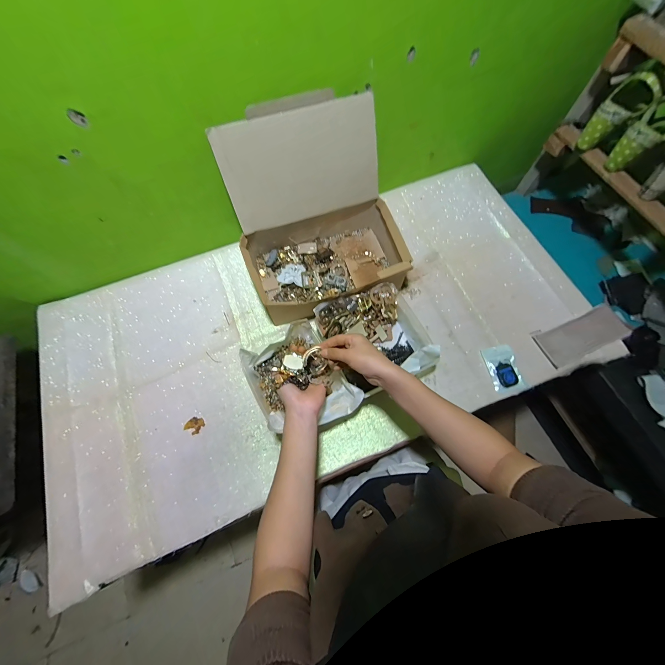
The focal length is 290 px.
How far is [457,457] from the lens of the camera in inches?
15.52

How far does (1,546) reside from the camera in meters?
0.997

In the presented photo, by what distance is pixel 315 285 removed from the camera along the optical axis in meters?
0.669

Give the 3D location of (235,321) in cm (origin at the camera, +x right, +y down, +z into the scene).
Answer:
(-22.7, -2.5, 66.6)

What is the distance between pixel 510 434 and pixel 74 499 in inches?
53.23

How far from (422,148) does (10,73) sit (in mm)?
760

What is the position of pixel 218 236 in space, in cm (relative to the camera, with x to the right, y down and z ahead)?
(-26.7, -22.5, 66.8)

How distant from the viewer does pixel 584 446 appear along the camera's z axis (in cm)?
99.0

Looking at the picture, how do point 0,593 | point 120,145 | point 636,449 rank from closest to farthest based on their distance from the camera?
point 120,145
point 636,449
point 0,593

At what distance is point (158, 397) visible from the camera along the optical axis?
0.602m

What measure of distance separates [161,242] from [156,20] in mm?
384

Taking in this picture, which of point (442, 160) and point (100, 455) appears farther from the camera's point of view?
point (442, 160)

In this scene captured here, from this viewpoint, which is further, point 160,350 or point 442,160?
point 442,160

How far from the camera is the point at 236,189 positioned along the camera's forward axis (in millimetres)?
567

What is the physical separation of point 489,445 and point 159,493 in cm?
58.2

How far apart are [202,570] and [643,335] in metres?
1.634

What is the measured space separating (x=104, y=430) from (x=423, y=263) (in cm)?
79.3

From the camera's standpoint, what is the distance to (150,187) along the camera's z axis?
1.757ft

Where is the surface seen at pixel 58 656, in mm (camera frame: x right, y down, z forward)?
(-945, 1117, 986)

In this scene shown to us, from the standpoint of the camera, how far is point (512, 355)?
61.3 centimetres

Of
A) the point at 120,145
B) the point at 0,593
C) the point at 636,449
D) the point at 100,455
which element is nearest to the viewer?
the point at 120,145

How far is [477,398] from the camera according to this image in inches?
23.17

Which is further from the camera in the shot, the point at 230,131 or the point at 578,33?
the point at 578,33
